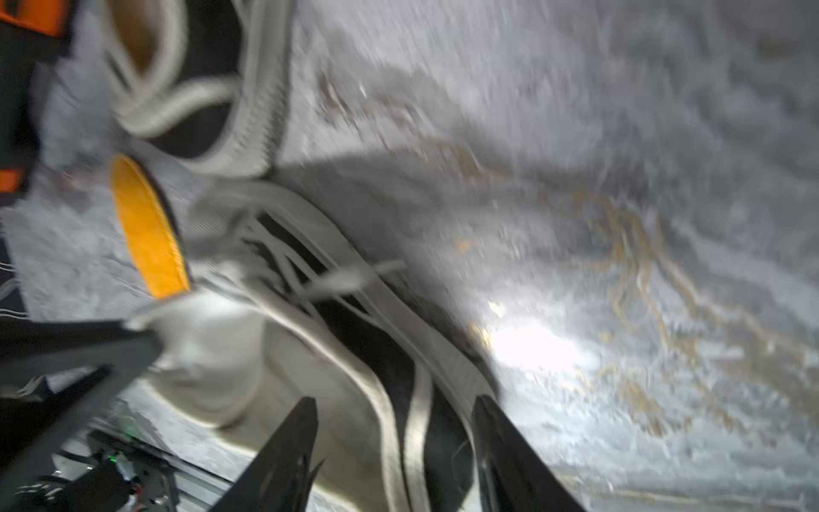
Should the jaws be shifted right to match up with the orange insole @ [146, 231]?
No
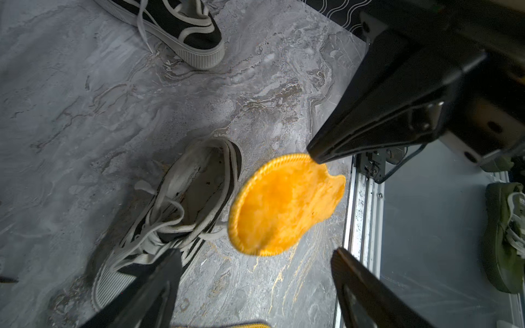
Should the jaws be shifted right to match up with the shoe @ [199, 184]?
No
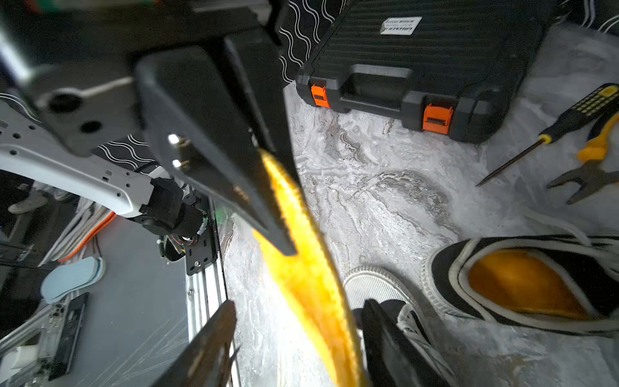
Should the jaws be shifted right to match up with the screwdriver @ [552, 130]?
Yes
